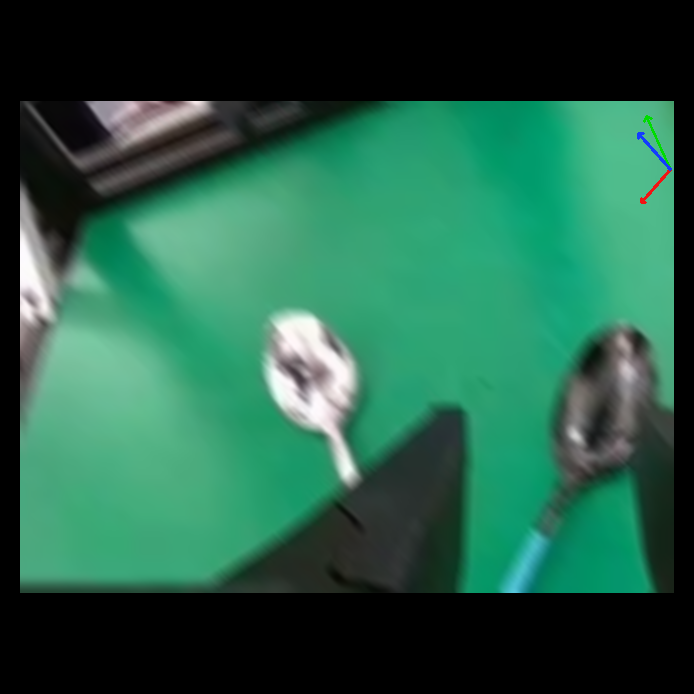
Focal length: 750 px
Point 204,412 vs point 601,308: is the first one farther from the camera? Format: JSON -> {"result": true}
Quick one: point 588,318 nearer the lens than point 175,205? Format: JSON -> {"result": true}
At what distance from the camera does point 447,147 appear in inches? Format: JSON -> {"result_in": 19.3}
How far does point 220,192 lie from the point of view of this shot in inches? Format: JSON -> {"result_in": 22.7}
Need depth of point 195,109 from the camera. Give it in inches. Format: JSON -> {"result_in": 26.1}
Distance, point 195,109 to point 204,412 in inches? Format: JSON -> {"result_in": 13.7}
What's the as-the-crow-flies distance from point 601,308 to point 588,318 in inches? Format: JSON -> {"result_in": 0.3}
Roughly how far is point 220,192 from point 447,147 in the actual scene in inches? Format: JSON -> {"result_in": 7.1}
